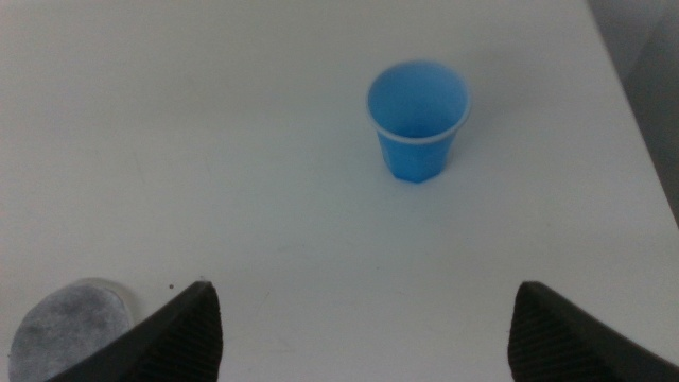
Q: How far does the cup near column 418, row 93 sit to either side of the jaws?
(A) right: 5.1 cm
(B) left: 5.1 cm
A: (A)
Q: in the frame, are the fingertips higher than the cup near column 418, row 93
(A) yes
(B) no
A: (B)
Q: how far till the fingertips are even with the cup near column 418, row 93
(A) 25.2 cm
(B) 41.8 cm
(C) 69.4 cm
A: (A)
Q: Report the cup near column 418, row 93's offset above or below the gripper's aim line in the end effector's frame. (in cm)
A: Up: 1.9 cm.
